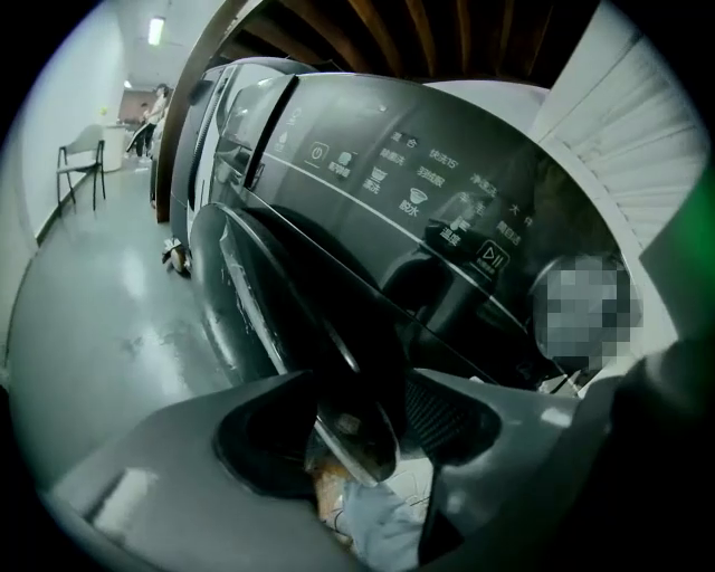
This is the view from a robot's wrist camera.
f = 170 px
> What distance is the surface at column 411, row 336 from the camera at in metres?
Approximately 0.109 metres
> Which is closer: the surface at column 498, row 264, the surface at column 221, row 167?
The surface at column 498, row 264
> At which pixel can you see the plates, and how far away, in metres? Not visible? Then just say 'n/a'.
n/a
